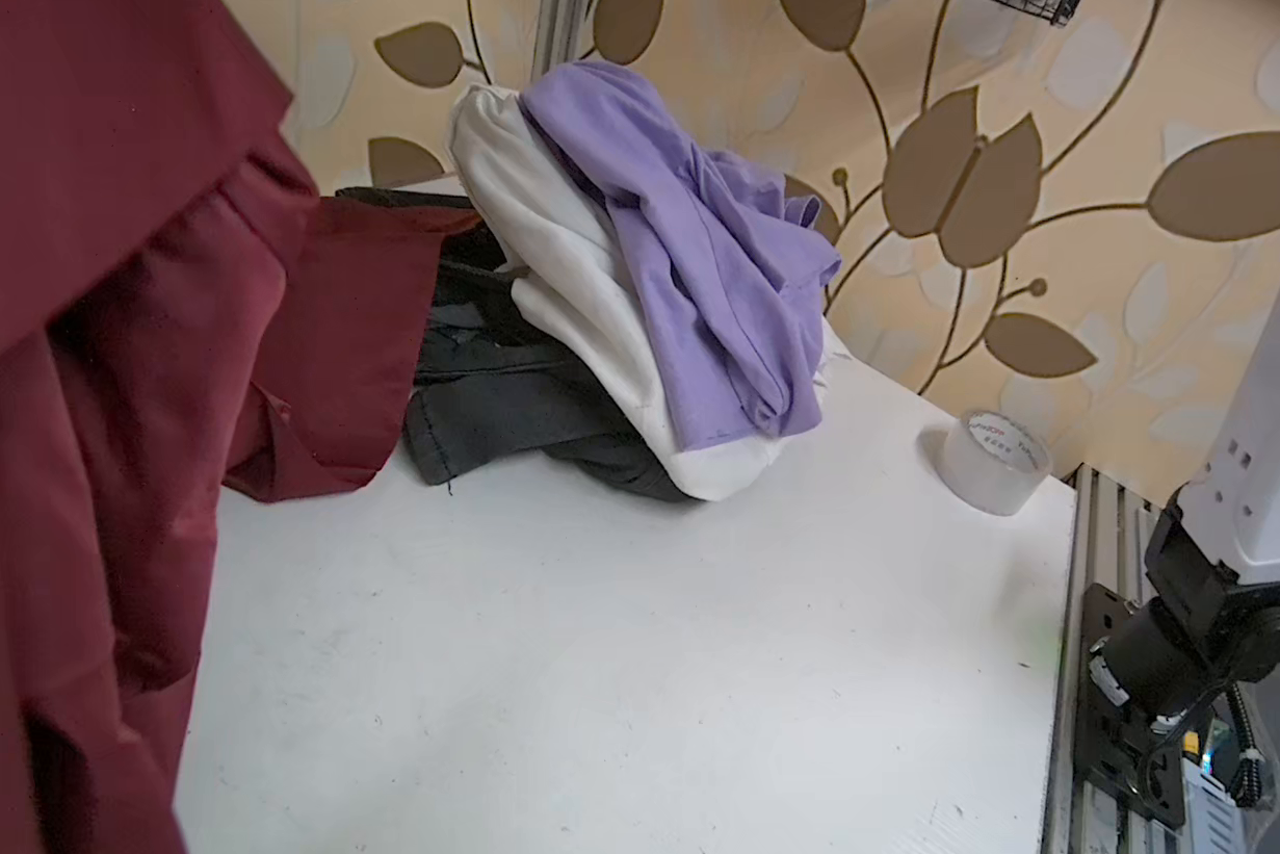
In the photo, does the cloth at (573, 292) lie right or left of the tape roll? left
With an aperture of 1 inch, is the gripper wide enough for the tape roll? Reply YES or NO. NO
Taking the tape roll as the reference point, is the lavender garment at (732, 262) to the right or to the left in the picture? left
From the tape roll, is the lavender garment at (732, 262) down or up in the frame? up
